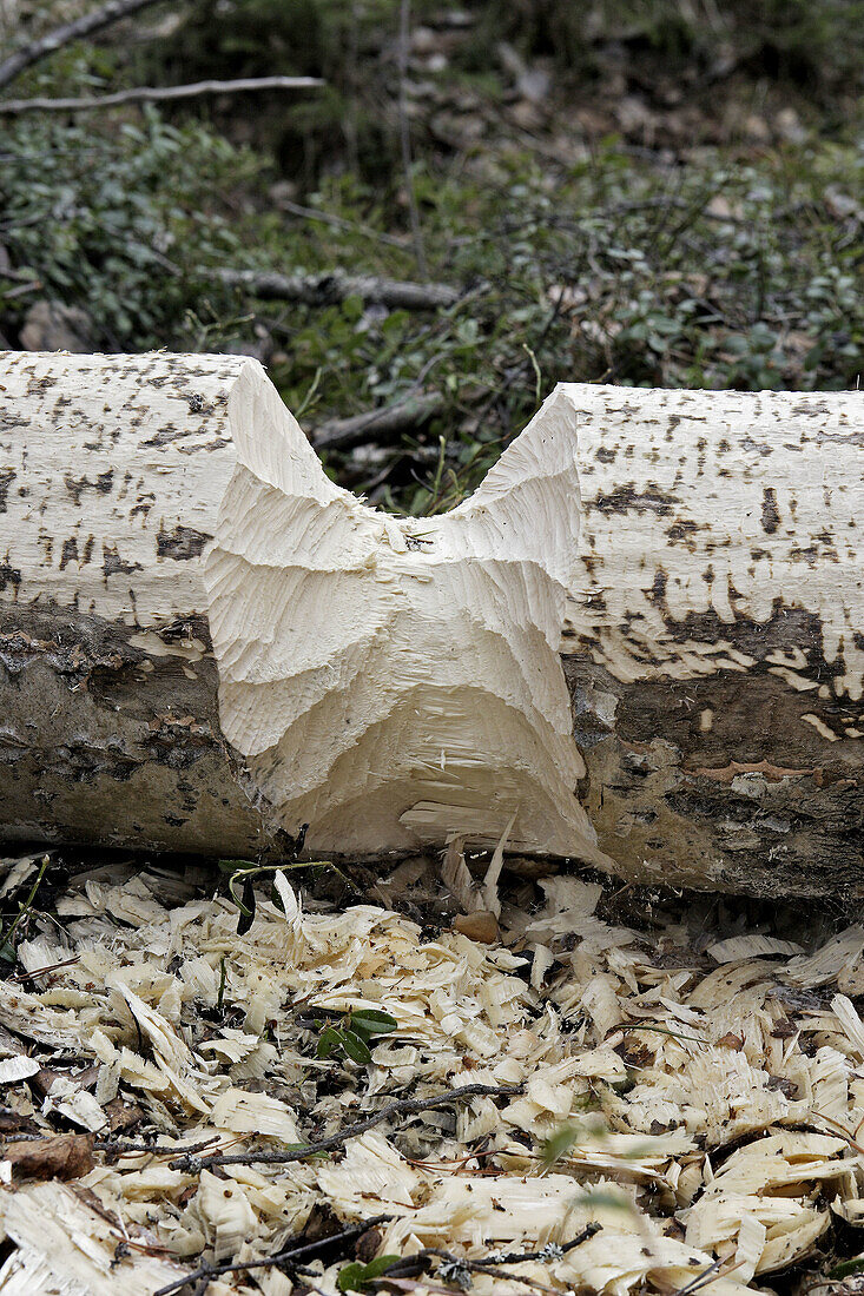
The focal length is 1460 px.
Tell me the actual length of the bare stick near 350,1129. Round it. 18 centimeters
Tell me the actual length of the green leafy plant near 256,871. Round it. 7 centimeters
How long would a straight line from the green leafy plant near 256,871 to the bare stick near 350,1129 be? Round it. 18 centimeters
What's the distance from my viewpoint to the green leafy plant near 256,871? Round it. 87 centimeters
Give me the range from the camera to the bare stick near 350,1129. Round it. 75 centimeters
